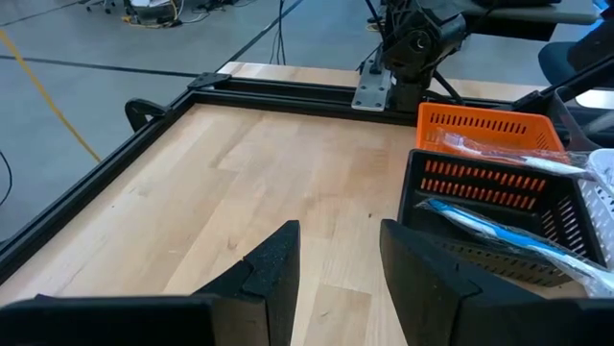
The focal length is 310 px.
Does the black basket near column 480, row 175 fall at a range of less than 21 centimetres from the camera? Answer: Nope
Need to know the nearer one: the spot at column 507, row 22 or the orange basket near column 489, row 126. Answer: The orange basket near column 489, row 126
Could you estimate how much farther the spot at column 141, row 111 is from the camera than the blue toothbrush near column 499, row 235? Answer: 21.0 centimetres
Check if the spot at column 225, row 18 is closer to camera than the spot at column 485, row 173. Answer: Nope
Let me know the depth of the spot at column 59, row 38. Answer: 354.2 centimetres
